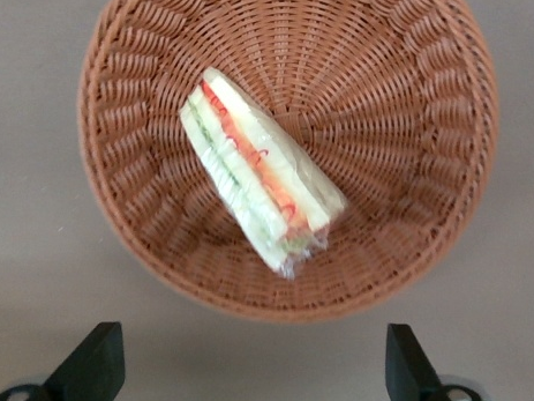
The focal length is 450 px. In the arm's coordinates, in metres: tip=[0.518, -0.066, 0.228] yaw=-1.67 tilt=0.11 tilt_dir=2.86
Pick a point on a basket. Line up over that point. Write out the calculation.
Basket: at (315, 7)
Going straight down, the gripper lands at: (273, 224)
Error right in the picture ≈ 0.028 m
Error up in the picture ≈ 0.130 m
Picture right, in the arm's axes = (cos(yaw), sin(yaw)) = (cos(-1.67), sin(-1.67)) = (-0.099, -0.995)
Picture up, in the arm's axes = (-sin(yaw), cos(yaw)) = (0.995, -0.099)
Move = error right × picture right + error up × picture up = 0.028 × (-0.099, -0.995) + 0.130 × (0.995, -0.099) = (0.127, -0.041) m
Goal = tip + move = (0.518, -0.066) + (0.127, -0.041) = (0.645, -0.107) m
Distance to move = √(0.127² + (-0.041)²) = 0.133 m
Lined up before moving (within 0.02 m)? 0.133 ≥ 0.02, so no
